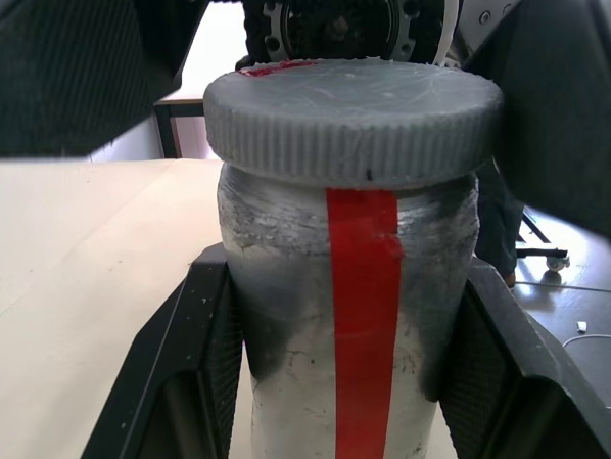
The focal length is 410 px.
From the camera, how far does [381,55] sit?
0.11m

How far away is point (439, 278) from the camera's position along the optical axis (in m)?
0.06

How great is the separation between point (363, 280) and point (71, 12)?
6.7 cm

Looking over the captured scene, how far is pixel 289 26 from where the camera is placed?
0.366 ft

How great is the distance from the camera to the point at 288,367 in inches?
2.78

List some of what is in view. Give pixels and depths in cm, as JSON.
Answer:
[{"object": "jar", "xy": [365, 367], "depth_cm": 6.7}]

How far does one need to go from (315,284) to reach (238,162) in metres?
0.02

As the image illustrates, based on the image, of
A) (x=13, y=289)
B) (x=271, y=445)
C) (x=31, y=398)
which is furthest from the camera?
(x=13, y=289)

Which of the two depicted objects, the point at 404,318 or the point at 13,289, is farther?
the point at 13,289

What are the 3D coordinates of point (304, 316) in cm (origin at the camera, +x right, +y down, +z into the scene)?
(0.0, 1.4, 6.4)

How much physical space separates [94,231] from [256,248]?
42.0 centimetres

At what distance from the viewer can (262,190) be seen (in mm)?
60

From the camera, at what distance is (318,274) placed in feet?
0.20

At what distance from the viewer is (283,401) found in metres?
0.07

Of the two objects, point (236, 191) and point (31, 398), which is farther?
point (31, 398)

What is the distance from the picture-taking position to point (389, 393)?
7.0cm

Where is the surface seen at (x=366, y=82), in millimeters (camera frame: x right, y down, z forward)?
(10, -25, 67)
